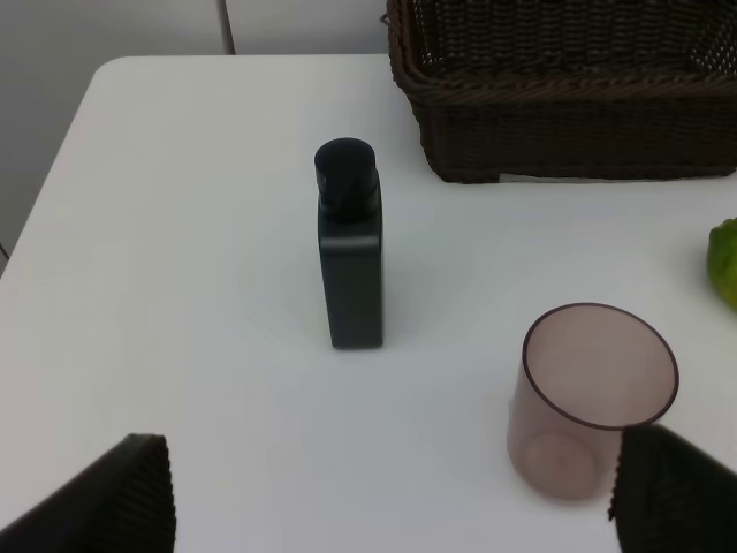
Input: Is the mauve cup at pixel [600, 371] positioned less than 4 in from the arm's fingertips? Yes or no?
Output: no
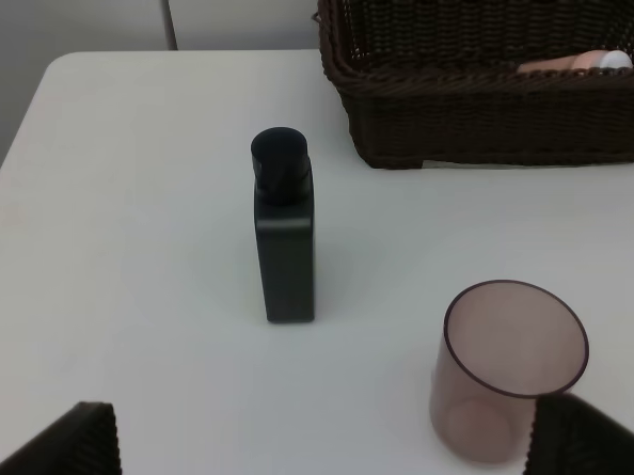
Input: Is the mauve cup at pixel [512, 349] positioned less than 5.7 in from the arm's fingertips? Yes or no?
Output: no
